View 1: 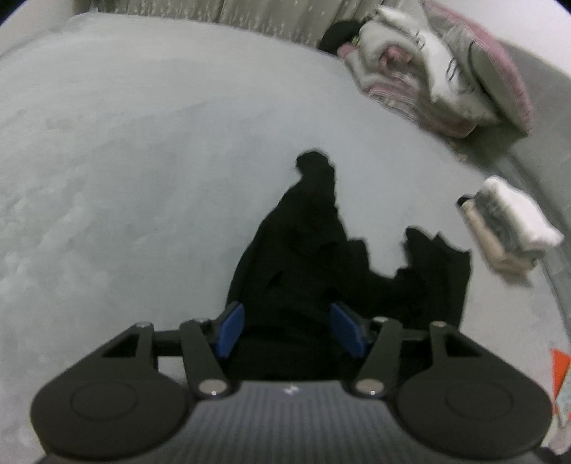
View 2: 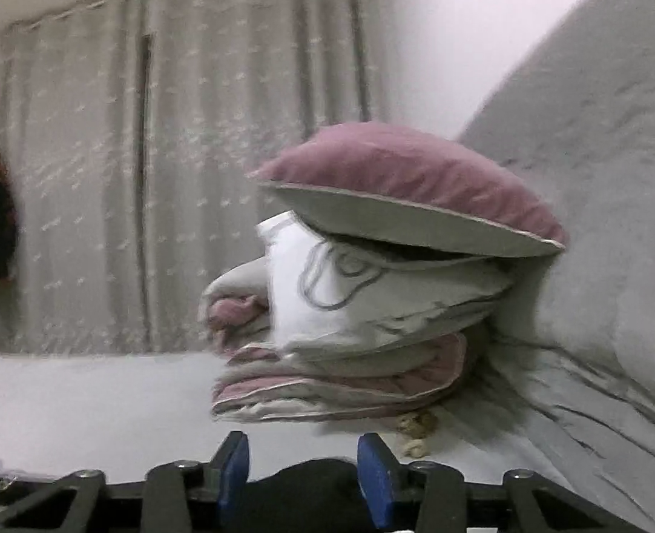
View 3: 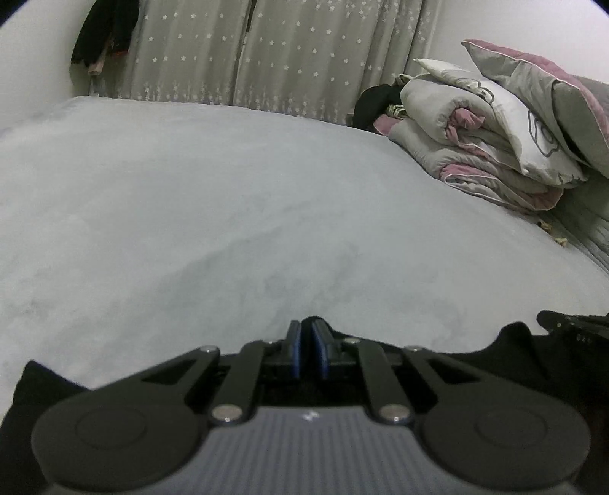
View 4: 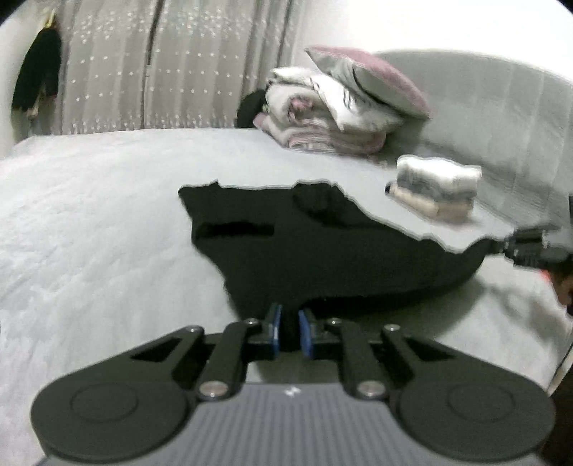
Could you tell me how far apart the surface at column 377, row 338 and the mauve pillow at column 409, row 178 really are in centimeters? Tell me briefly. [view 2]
About 24.4 cm apart.
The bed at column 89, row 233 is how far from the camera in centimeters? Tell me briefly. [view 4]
Approximately 29.4 cm.
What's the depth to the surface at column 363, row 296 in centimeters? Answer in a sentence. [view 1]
That's 22.0 cm.
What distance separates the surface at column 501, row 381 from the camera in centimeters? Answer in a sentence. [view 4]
The camera is 4.9 cm from the surface at column 501, row 381.
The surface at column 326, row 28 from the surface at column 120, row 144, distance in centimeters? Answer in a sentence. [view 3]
They're about 194.8 cm apart.
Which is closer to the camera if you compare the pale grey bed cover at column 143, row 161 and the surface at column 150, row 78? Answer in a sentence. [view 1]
The pale grey bed cover at column 143, row 161 is closer to the camera.
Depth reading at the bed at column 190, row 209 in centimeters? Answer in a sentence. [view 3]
It's about 24.4 cm away.
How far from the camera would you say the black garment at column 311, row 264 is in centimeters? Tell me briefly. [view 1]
Looks like 21.5 cm.
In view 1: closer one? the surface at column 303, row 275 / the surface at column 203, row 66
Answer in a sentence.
That's the surface at column 303, row 275.
